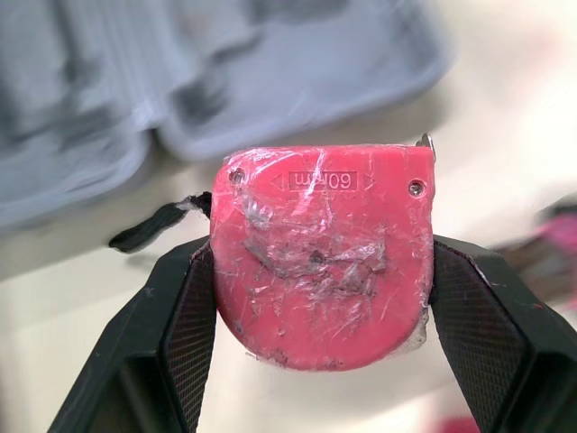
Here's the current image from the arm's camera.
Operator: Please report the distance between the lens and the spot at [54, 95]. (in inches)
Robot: 5.6
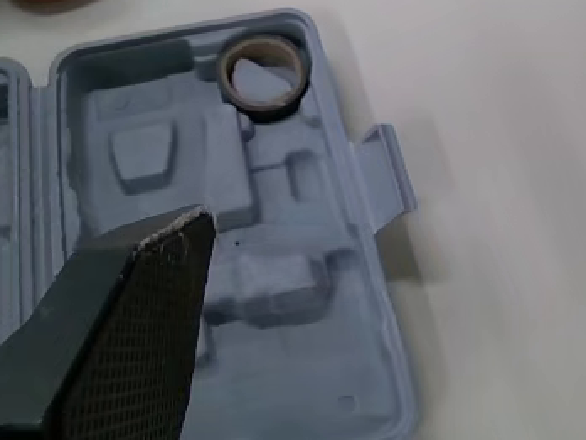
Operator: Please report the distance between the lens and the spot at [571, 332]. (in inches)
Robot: 10.3
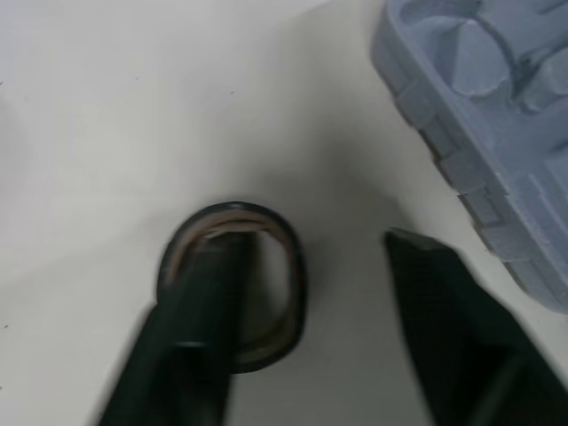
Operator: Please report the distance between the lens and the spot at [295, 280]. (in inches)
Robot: 3.9
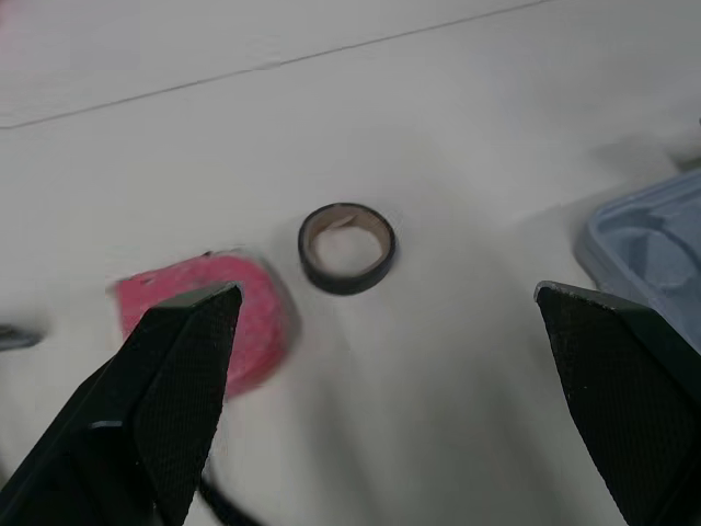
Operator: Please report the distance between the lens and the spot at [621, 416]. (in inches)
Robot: 2.8
